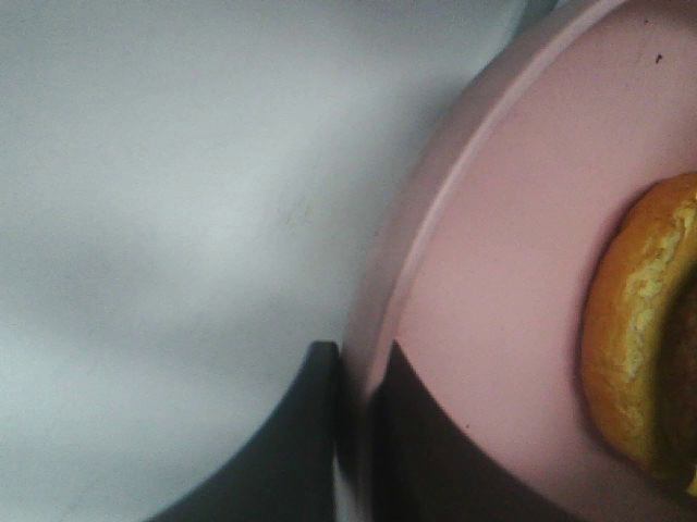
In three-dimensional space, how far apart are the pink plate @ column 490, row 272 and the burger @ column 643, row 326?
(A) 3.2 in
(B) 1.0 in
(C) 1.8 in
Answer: (C) 1.8 in
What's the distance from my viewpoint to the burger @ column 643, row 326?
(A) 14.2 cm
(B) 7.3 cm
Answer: (A) 14.2 cm
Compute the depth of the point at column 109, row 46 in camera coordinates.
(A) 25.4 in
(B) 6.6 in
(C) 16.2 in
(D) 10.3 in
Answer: (B) 6.6 in
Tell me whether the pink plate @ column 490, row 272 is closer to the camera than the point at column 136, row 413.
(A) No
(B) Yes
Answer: (B) Yes
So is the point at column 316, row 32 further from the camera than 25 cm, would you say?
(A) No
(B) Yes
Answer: (A) No
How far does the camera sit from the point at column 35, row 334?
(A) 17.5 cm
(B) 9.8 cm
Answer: (A) 17.5 cm
